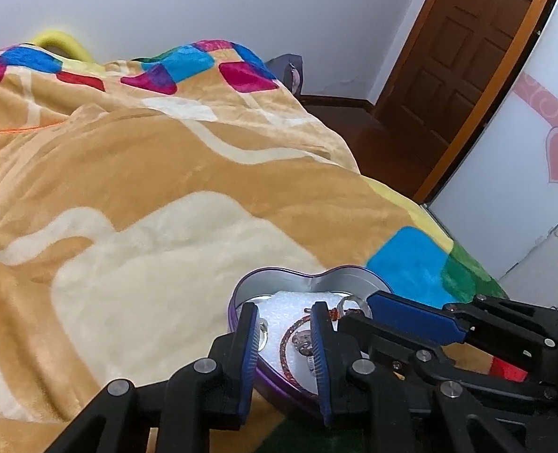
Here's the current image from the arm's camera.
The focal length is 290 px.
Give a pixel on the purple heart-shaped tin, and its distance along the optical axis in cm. (325, 277), 17.7 centimetres
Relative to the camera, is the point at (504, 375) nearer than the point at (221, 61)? Yes.
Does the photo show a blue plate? No.
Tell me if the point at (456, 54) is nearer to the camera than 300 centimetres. Yes.
